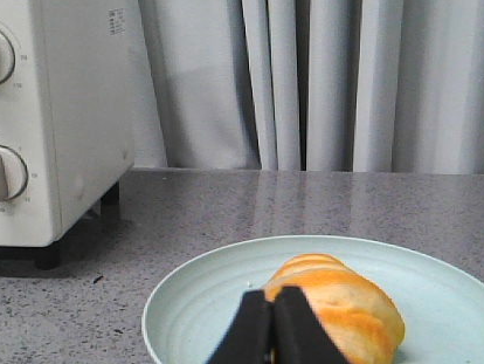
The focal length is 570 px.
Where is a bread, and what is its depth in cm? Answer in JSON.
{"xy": [340, 309], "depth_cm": 28.2}
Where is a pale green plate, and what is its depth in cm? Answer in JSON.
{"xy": [462, 349], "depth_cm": 31.7}
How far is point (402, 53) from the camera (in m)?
0.69
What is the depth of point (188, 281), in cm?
35.8
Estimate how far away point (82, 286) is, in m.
0.39
